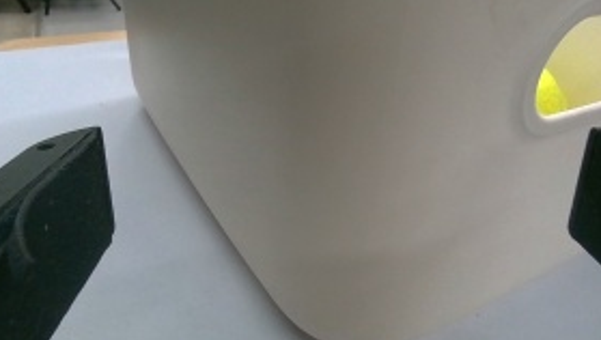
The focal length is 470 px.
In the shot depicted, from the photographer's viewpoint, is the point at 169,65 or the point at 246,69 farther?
the point at 169,65

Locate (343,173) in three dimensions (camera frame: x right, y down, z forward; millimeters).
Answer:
(12, 1, 130)

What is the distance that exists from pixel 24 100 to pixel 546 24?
0.35 metres

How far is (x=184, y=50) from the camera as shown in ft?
0.64

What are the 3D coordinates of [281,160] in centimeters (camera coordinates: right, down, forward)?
(-0.6, -0.3, 14.3)

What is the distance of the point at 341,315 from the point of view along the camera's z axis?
0.533ft

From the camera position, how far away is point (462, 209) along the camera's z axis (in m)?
0.15

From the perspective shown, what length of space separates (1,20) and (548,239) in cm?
262.8

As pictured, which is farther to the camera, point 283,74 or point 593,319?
point 593,319

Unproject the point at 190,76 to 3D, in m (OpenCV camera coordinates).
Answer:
(-0.047, -0.040, 0.197)

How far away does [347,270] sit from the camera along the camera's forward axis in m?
0.15

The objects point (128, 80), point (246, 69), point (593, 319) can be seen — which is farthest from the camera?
point (128, 80)

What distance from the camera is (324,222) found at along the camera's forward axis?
14.2 centimetres

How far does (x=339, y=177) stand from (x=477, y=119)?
0.04 metres

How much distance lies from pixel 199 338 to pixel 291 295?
4.4cm

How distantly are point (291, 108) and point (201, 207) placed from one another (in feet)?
0.45

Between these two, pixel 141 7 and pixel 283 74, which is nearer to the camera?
pixel 283 74

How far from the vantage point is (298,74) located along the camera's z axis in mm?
122

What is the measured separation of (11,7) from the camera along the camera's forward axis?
236.7cm

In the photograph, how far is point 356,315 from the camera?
162 mm

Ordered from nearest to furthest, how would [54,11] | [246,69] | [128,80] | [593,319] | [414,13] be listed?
[414,13]
[246,69]
[593,319]
[128,80]
[54,11]

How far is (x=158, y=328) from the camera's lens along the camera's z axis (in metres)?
0.19

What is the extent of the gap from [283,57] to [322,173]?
0.03 m
